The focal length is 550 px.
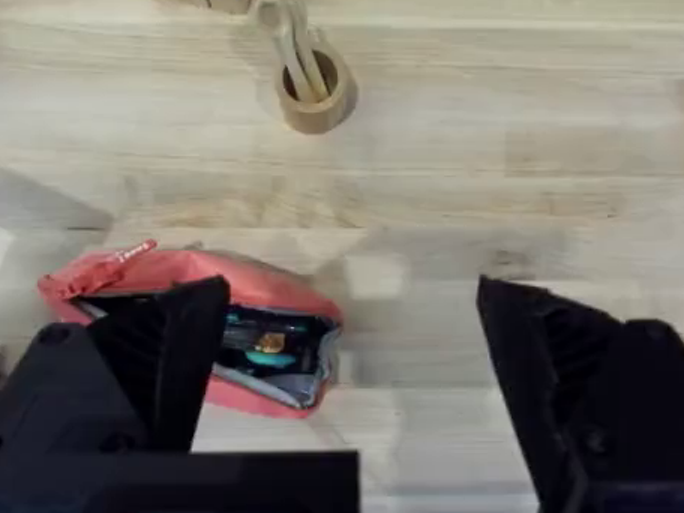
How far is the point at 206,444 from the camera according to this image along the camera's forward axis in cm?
46.3

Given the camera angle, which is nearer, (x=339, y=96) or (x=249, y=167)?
(x=339, y=96)

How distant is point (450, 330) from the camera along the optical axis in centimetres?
47.0

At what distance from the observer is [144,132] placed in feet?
1.571

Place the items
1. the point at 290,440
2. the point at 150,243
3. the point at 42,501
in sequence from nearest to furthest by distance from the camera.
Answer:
the point at 42,501, the point at 150,243, the point at 290,440

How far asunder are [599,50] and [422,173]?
19.8cm

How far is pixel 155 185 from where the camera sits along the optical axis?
47.6cm

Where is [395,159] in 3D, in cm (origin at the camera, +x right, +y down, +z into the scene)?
(4.7, -8.5, 48.0)

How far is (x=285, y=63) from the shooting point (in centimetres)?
42.1

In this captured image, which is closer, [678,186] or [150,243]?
[150,243]

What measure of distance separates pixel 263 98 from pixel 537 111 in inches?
9.59

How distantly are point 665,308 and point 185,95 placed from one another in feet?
1.503

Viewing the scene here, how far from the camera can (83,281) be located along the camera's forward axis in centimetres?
37.5

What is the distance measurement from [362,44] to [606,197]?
0.255m

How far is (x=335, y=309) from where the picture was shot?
1.391 feet

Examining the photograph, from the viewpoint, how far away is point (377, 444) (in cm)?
46.4

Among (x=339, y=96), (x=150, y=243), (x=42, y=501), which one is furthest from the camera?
(x=339, y=96)

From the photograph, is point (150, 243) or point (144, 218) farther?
point (144, 218)

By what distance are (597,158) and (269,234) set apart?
0.975 ft

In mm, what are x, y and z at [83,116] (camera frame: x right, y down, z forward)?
(-225, -122, 479)

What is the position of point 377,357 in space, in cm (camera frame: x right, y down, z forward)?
(3.0, 8.6, 46.8)

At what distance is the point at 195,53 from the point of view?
0.484m

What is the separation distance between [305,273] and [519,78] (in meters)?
0.258
